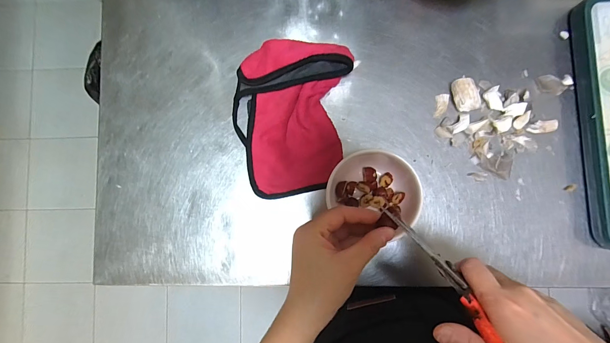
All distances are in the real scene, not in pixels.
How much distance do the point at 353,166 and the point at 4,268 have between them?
152.8cm

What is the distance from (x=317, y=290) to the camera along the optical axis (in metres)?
0.253

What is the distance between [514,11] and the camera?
1.441 ft

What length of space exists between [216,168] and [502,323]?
36.5cm

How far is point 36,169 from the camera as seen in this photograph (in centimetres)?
123.5

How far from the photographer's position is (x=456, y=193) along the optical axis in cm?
41.9

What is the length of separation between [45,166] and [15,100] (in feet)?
0.905

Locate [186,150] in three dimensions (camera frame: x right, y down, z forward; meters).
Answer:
(-0.172, -0.031, 0.433)

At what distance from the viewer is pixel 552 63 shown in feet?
1.397

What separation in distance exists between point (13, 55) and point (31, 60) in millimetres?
62

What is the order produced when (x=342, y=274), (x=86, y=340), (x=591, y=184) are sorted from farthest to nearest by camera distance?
(x=86, y=340), (x=591, y=184), (x=342, y=274)

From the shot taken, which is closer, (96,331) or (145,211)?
(145,211)

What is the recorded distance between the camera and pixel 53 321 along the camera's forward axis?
1.203 m

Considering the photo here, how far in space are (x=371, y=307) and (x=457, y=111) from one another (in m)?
0.295

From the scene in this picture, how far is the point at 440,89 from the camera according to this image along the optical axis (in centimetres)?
42.6

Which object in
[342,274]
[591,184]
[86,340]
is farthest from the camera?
[86,340]

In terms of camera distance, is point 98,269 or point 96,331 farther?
point 96,331

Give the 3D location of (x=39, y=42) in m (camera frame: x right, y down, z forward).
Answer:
(-1.076, -0.522, 1.214)

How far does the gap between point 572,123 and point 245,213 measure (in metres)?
0.476

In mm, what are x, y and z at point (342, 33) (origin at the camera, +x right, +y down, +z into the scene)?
(54, -200, 434)

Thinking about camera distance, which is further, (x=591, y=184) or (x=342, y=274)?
(x=591, y=184)

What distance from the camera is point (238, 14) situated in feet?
1.444

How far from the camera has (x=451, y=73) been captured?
0.426 m
